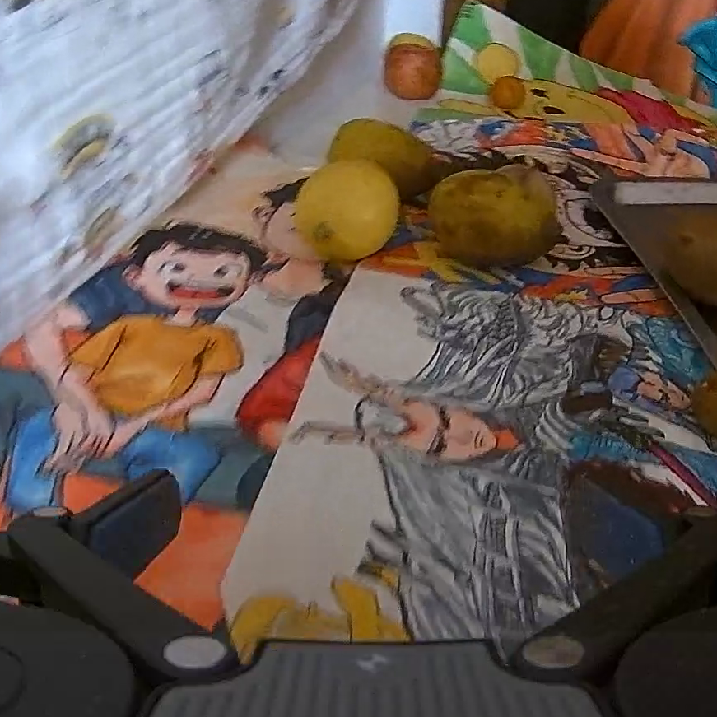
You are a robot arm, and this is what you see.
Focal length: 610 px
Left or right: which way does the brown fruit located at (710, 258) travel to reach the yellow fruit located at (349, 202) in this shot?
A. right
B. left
B
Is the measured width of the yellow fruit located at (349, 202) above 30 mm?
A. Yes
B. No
A
